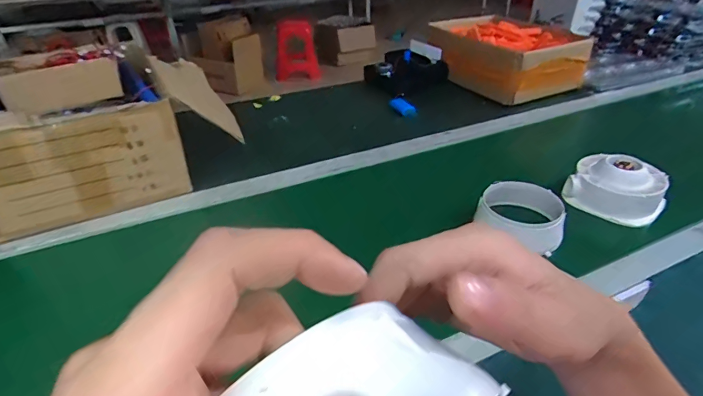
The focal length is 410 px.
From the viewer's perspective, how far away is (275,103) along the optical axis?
1060 millimetres

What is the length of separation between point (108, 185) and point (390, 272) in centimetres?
61.5

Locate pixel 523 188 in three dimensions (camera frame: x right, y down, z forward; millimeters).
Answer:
(264, -15, 635)

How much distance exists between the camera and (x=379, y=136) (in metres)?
0.963

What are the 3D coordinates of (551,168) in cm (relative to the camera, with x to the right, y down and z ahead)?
(52.6, -7.8, 109.0)

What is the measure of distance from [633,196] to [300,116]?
0.728 meters

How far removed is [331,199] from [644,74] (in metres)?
0.937

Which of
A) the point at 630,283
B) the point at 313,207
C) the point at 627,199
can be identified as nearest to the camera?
the point at 630,283

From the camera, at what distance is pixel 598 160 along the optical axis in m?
0.693

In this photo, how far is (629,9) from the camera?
1.246 meters

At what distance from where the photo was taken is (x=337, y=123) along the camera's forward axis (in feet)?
3.336

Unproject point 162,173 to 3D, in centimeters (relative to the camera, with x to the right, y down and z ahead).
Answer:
(-31.3, -4.1, 68.8)

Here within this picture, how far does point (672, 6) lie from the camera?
1215 millimetres

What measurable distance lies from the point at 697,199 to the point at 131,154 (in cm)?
127.7

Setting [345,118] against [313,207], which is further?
[313,207]

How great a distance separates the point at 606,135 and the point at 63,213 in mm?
1244

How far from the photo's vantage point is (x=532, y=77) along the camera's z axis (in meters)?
1.095

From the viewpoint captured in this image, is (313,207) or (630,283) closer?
(630,283)

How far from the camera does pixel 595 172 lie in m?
0.666

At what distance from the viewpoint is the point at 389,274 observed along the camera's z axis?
171 mm

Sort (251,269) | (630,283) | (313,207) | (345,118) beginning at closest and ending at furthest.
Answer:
(251,269) → (630,283) → (345,118) → (313,207)

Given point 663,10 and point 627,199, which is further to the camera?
point 663,10

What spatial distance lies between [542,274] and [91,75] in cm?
79.6
